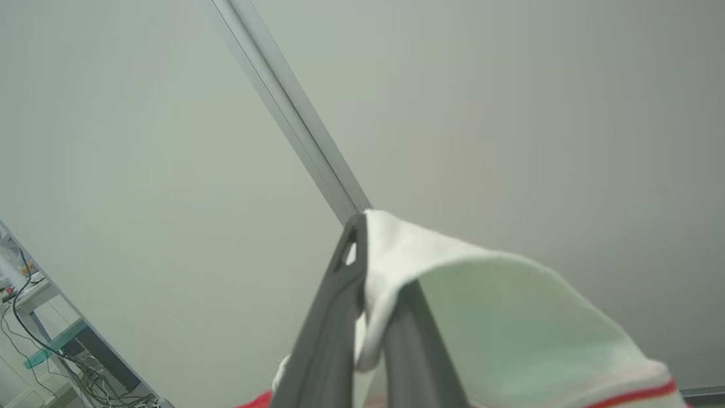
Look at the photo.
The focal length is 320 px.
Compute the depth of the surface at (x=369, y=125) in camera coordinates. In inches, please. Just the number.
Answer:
19.8
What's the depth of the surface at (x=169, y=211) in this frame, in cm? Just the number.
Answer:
71.8
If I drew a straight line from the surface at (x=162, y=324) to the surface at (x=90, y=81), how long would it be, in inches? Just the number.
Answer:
25.8
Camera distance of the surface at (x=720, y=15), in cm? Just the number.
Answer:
32.0
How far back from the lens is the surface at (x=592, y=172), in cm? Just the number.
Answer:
42.6
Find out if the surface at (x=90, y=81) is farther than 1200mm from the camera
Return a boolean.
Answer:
false
